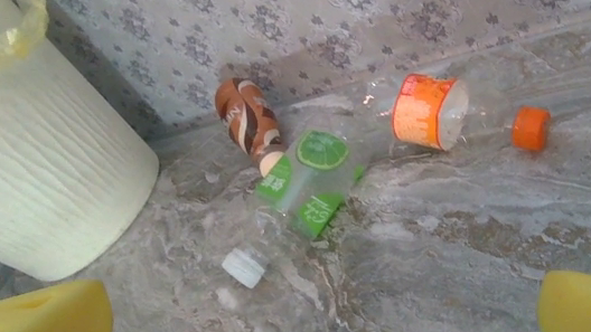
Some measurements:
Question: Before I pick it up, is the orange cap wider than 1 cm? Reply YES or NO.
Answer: YES

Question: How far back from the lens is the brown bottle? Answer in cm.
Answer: Depth: 47.7 cm.

